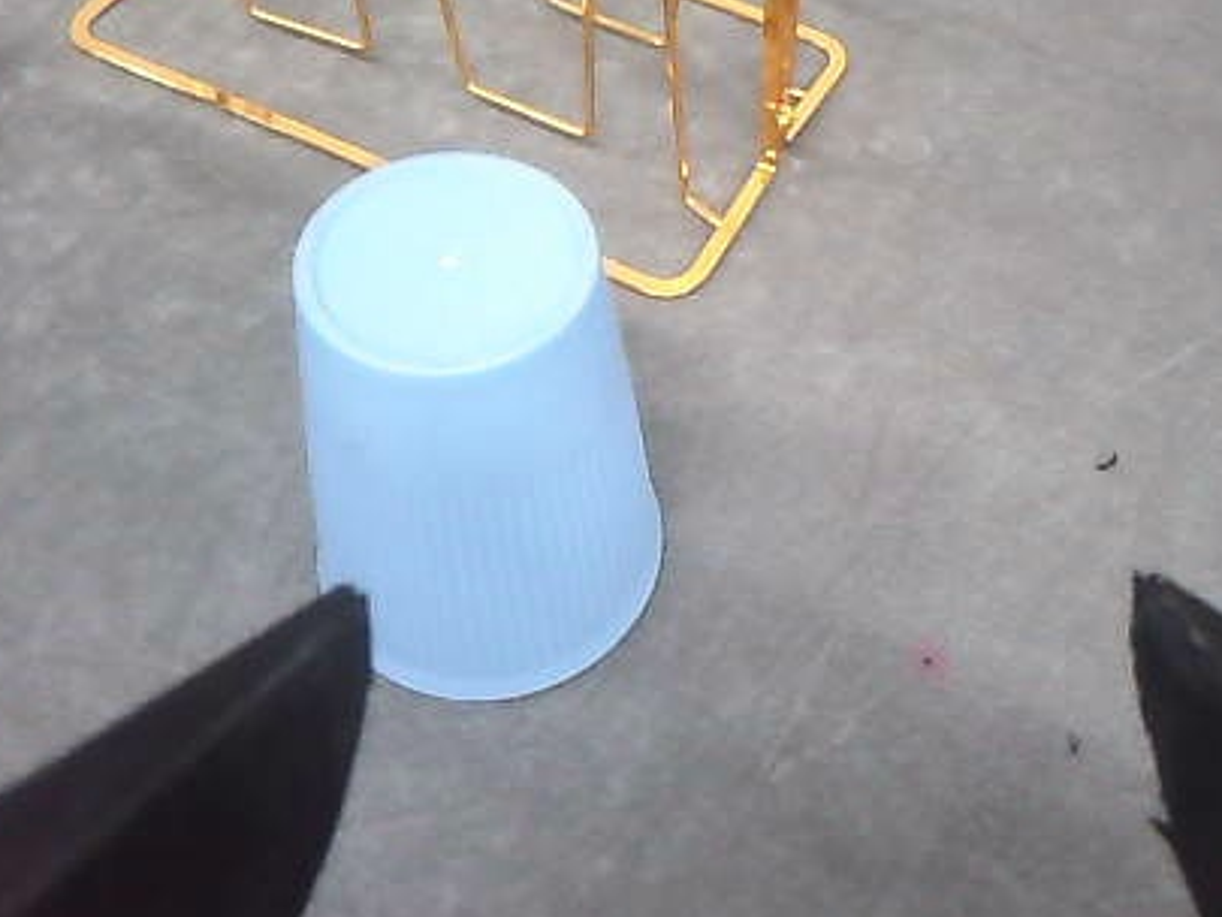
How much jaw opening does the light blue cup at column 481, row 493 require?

6.5 cm, roughly.

